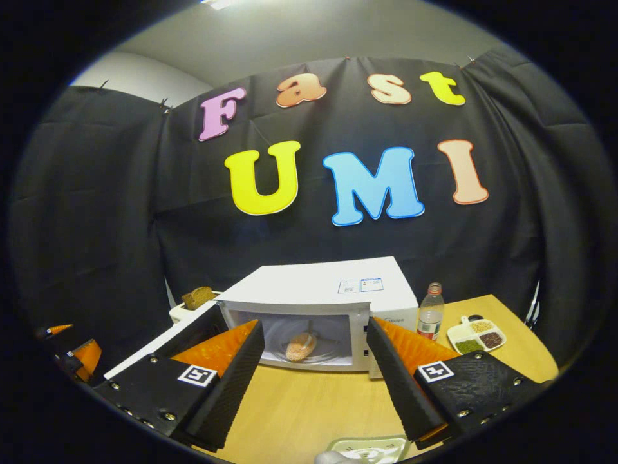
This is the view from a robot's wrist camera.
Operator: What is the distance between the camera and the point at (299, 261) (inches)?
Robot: 30.3 inches
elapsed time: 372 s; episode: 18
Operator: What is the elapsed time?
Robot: The elapsed time is 372 s.
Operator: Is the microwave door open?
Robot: Yes, the microwave door is open.
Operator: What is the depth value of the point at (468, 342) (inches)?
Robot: 12.8 inches
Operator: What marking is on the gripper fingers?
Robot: Each finger has a square black-and-white marker on it.
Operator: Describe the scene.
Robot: A gripper with two orange and black fingers faces an open white microwave on a light wooden table, with a bread-like item inside it. A bottle and a divided dish sit to the right of the microwave. Behind them, a black curtain carries large colorful letters.
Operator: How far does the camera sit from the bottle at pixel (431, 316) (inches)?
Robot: 14.3 inches
